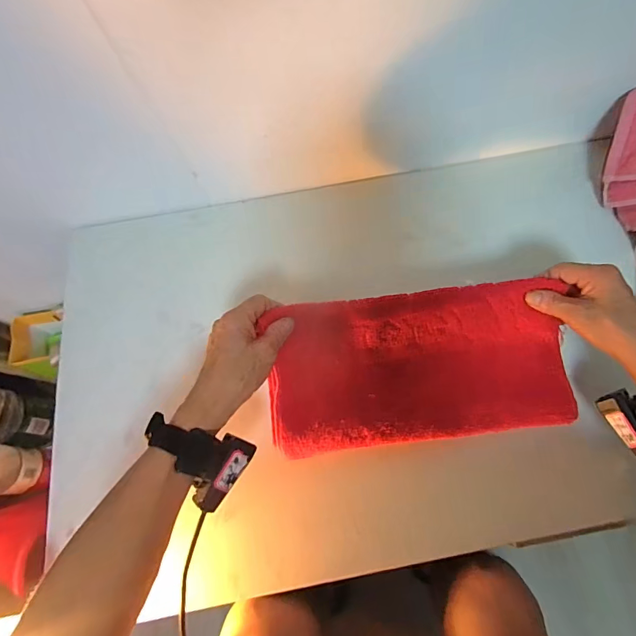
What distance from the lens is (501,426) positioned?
413 mm

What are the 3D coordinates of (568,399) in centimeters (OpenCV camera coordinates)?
(27.8, 9.1, 41.2)

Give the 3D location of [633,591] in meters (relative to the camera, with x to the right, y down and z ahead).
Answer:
(0.562, 0.488, 0.635)

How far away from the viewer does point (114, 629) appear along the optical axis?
0.891ft

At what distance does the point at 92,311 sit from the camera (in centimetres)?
54.7

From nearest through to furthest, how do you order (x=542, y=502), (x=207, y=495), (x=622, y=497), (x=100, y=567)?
(x=100, y=567) → (x=207, y=495) → (x=622, y=497) → (x=542, y=502)

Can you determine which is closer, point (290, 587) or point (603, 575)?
point (290, 587)

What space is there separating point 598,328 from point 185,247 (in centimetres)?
50.1

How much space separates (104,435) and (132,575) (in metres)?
0.24

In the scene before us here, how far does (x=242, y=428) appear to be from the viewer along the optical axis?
47.2cm

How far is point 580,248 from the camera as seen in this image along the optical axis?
1.721 ft

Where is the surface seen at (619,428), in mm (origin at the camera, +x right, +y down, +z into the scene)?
(307, 113, 371)

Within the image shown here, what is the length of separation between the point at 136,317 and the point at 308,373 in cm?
24.8

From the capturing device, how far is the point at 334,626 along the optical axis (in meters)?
0.64

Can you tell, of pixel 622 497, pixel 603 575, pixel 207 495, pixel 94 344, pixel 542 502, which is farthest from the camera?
pixel 603 575

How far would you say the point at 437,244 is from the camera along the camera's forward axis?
1.803 feet

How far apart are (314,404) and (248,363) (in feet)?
0.32

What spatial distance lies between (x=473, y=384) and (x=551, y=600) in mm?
621

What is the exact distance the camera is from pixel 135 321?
0.55m

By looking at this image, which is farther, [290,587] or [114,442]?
[114,442]

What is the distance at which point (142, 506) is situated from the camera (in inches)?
12.32

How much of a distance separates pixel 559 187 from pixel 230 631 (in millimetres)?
672
